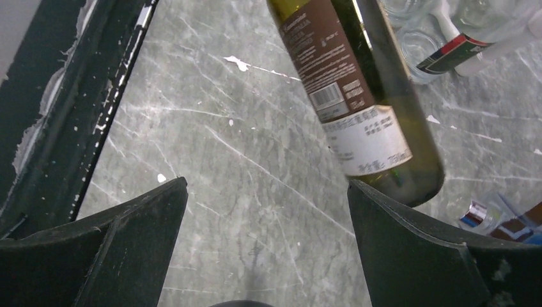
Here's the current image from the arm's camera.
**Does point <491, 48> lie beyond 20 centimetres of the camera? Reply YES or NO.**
YES

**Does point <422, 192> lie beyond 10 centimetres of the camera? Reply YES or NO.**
YES

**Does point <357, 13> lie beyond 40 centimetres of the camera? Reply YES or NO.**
NO

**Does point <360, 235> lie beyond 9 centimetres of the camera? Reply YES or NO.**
YES

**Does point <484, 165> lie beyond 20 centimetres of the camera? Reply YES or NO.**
YES

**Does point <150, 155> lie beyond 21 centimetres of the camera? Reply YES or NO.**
YES

